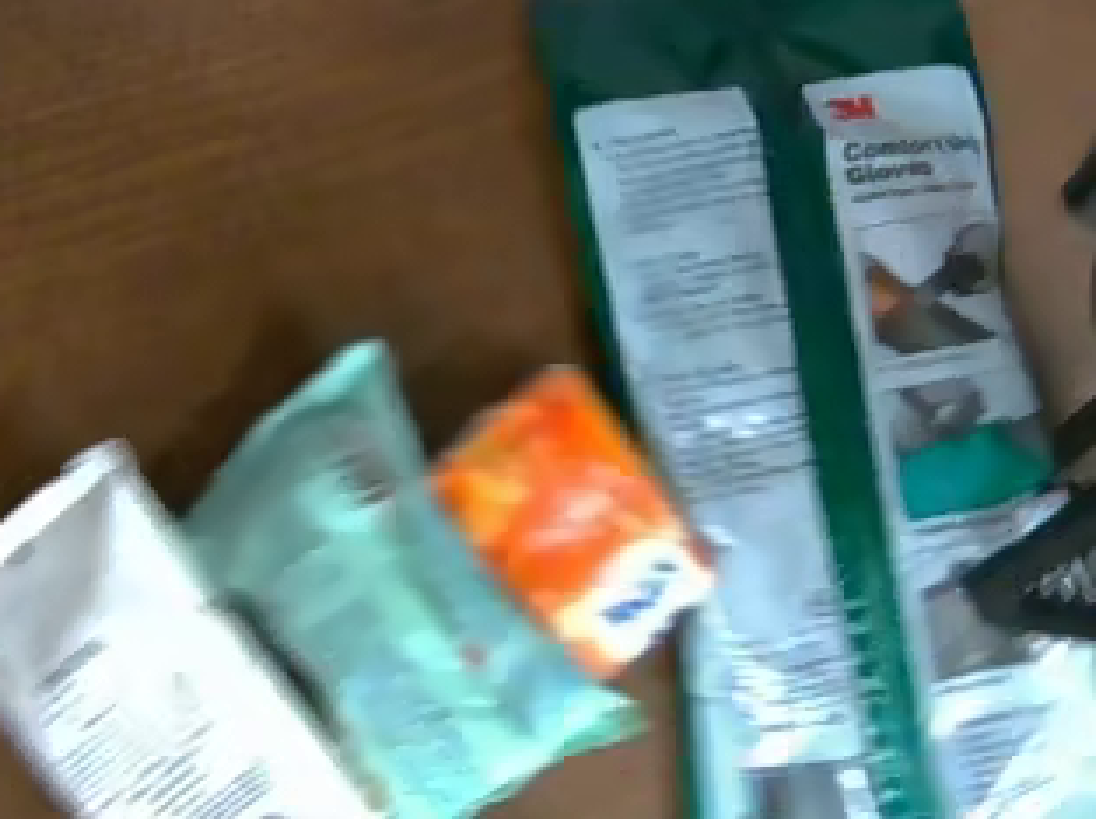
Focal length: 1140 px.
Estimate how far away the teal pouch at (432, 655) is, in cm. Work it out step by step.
True size: about 11.7 cm
Endpoints: (266, 419), (522, 783)
Size in the image = sqrt((522 - 266)^2 + (783 - 419)^2) = 445 px
Depth = focal length * true size / size in the image = 1140 * 11.7 / 445 = 30.0 cm
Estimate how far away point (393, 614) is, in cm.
29.0
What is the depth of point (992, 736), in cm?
33.6
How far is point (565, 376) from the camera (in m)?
0.301
